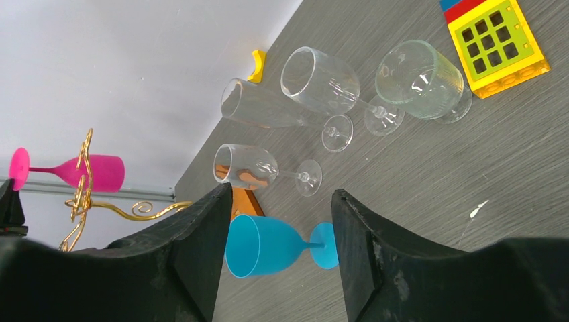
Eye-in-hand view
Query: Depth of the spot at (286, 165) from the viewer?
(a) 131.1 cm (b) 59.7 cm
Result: (b) 59.7 cm
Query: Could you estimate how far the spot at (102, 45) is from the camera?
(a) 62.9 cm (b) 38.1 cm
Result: (a) 62.9 cm
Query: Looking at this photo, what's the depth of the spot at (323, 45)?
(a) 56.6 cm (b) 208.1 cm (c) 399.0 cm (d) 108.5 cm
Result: (a) 56.6 cm
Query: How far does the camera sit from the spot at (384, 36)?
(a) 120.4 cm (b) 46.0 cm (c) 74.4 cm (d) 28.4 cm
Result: (b) 46.0 cm
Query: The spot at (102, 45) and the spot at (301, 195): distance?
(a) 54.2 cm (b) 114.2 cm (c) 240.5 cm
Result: (a) 54.2 cm
